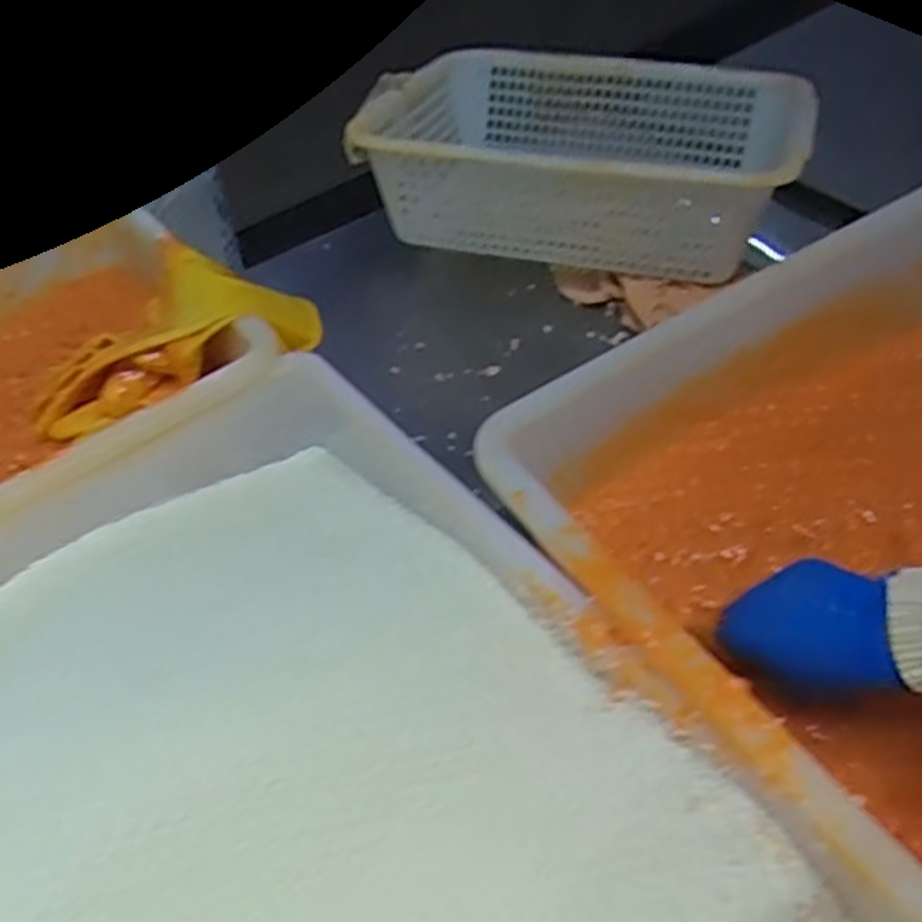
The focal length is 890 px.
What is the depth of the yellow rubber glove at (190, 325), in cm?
77.3
